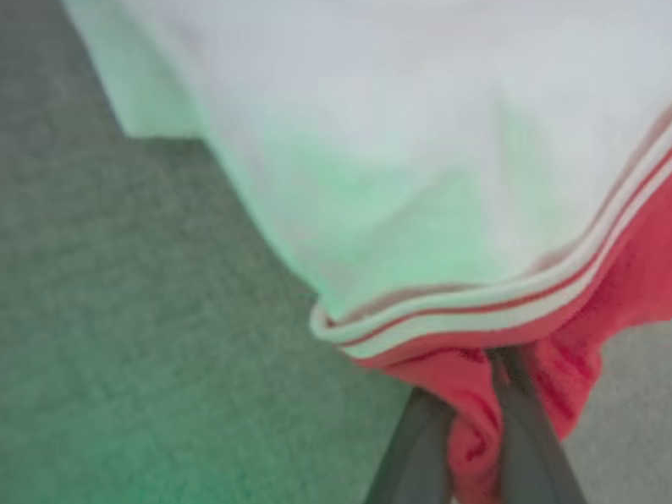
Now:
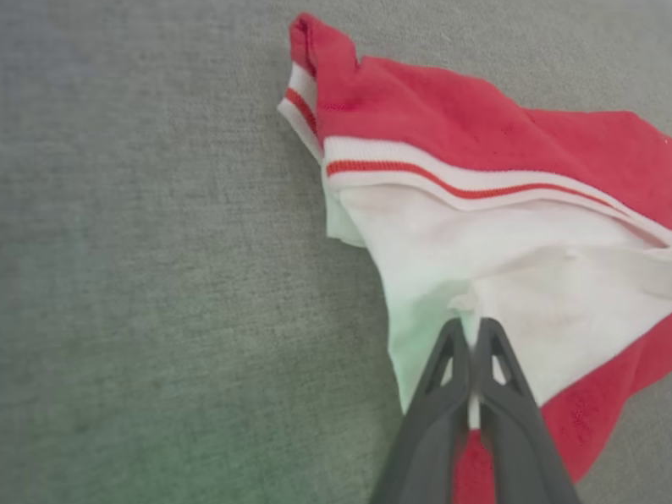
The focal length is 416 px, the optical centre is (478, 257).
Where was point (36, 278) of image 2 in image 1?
out of view
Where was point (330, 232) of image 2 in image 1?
moved
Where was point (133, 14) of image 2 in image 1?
out of view
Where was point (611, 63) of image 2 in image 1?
out of view
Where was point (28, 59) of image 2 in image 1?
out of view
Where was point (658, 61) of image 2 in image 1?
out of view
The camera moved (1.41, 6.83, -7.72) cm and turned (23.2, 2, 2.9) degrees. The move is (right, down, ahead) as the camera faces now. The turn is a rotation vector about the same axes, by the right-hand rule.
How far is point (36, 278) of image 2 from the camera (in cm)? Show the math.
Match in image 1: out of view, so can't triangulate
Depth by eye ≈ 10.3 cm
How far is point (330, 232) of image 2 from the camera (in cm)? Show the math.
Match in image 1: it moved, so can't triangulate
Depth by eye ≈ 14.3 cm
